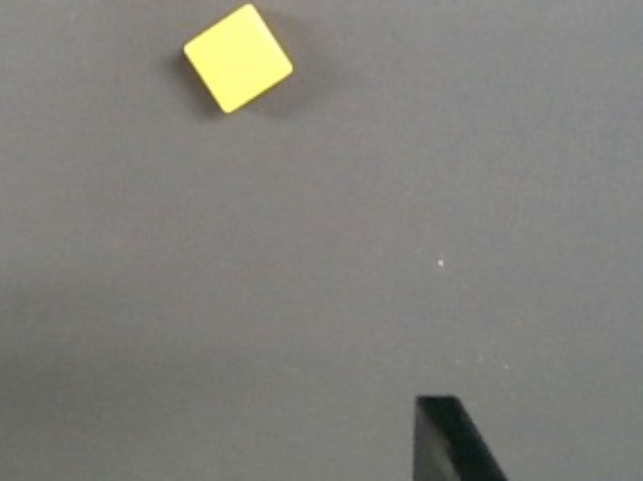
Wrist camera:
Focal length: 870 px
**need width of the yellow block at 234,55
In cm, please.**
4.9

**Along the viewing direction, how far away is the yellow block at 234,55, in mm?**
532

